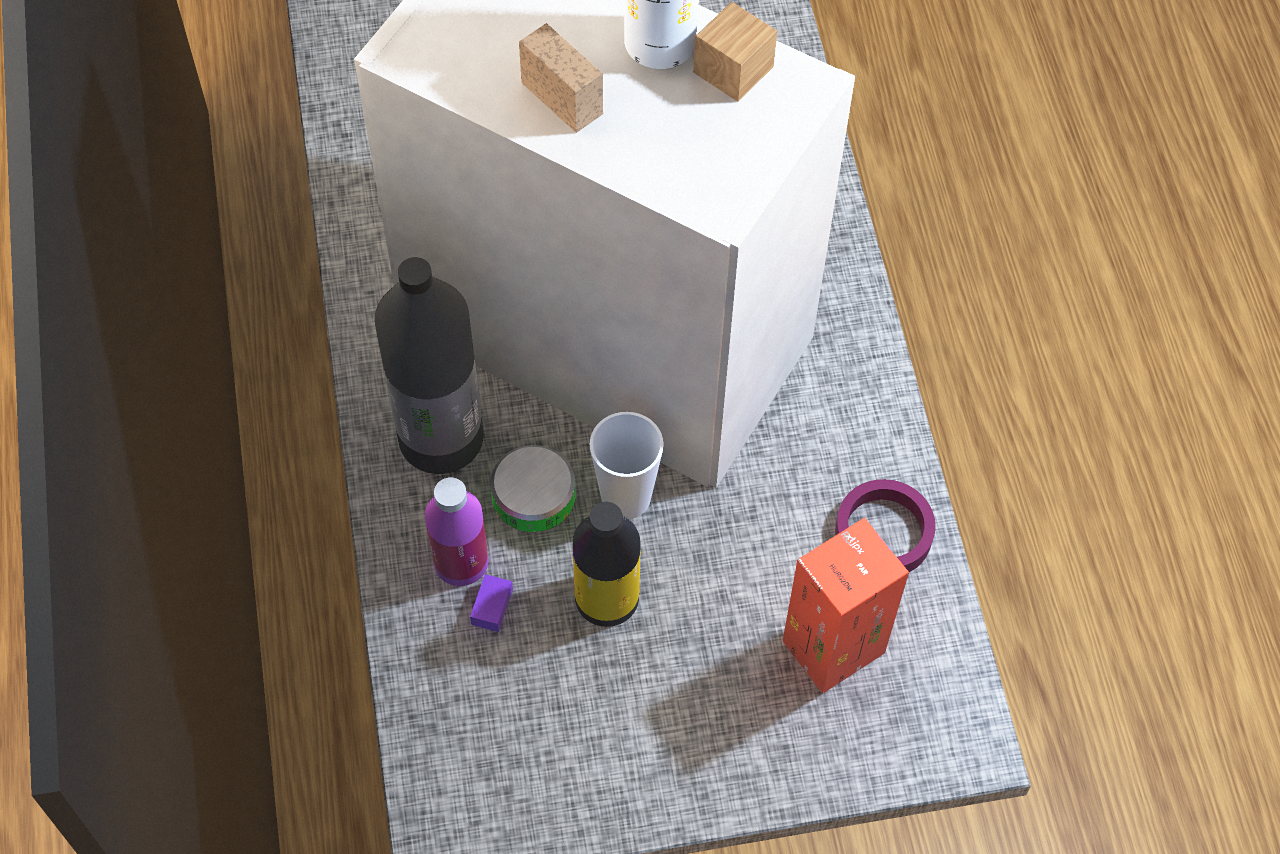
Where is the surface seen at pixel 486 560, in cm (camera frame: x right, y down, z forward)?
(-15.2, 13.2, 201.8)

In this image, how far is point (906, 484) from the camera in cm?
205.5

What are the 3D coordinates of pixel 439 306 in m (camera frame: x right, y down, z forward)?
(-0.183, -0.110, 1.860)

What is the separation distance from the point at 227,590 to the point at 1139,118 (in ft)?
5.711

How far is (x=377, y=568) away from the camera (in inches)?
79.97

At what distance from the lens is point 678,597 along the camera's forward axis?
2.019 m

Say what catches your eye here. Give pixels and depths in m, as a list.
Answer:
- cup (626, 454): 2.046 m

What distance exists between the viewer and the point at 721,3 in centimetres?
238.3

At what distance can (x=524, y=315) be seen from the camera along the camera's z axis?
6.536 feet

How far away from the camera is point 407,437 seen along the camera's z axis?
2.033 metres

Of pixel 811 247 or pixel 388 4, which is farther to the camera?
pixel 388 4

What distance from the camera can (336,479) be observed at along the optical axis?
3092 mm

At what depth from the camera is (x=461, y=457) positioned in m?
2.067

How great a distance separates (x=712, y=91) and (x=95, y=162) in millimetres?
702

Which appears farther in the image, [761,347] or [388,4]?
[388,4]

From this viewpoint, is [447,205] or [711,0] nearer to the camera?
[447,205]

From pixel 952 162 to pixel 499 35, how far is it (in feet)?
5.630

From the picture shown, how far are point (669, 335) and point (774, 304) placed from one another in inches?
4.58
